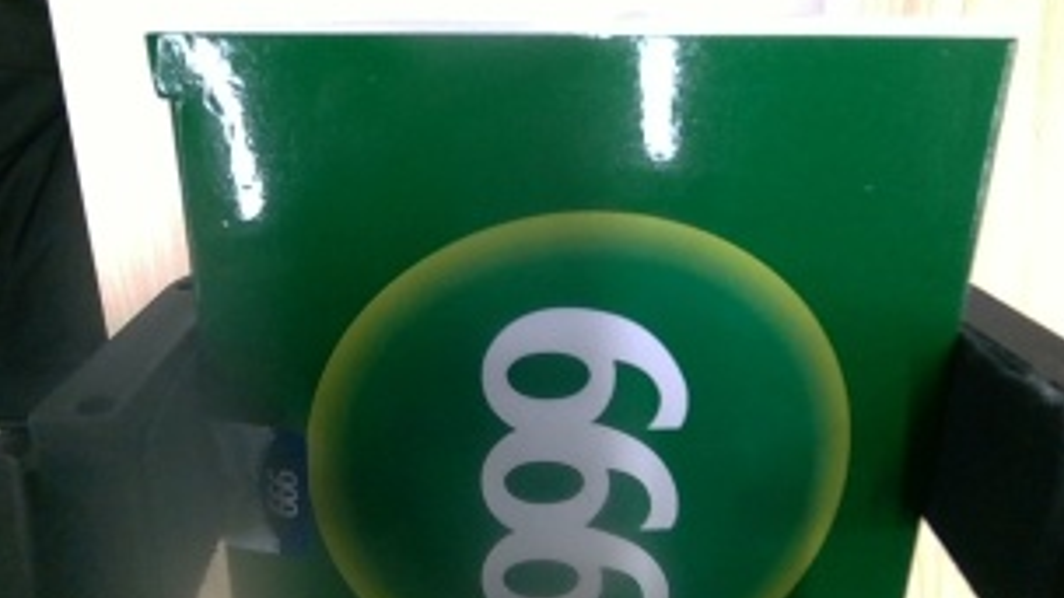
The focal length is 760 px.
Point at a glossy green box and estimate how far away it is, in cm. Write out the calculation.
Pixel: (582, 257)
Edges: (208, 353), (946, 353)
Size in pixels = 946 - 208 = 738 px
Physical size ≈ 7.5 cm
Distance = focal length · physical size / size in pixels = 760 · 7.5 / 738 = 7.7 cm
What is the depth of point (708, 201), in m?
0.07
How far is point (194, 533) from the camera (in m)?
0.08
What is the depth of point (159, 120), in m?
0.31
